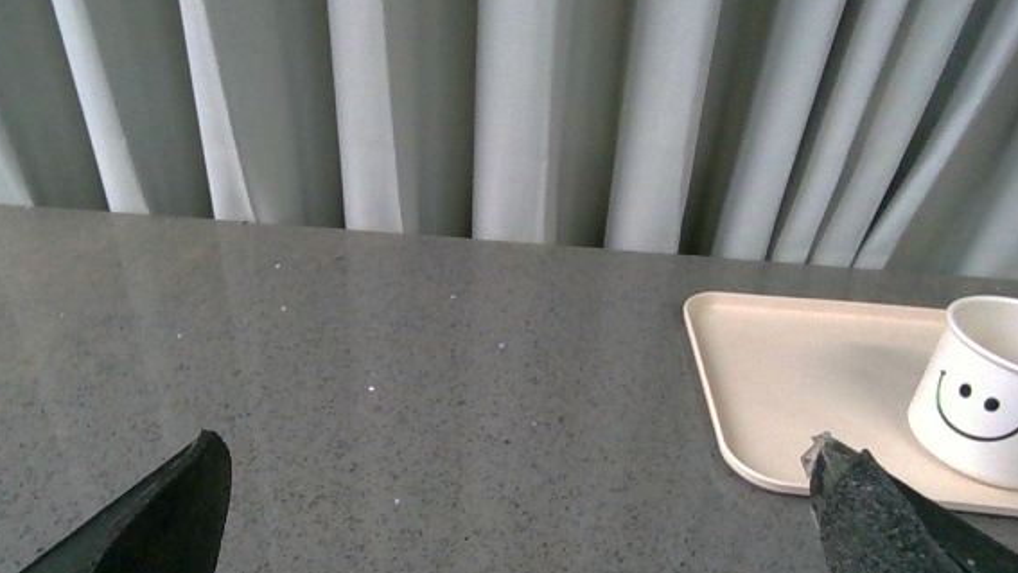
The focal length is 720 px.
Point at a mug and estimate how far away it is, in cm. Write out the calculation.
Position in the image: (975, 392)
Opposite edges: (965, 299), (965, 475)
Apparent size = 475 − 299 = 176 px
Real size ≈ 10.6 cm
Depth = focal length × real size / apparent size = 720 × 10.6 / 176 = 43.4 cm
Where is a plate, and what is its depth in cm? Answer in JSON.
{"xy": [794, 388], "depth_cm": 50.4}
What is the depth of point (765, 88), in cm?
59.5
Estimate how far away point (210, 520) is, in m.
0.093
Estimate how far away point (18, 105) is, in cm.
71.4
